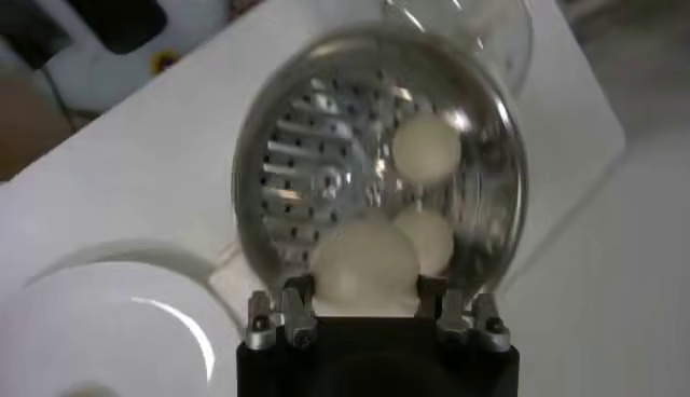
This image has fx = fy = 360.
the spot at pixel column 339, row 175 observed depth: 15 in
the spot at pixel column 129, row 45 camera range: 35 in
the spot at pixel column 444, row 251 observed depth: 15 in
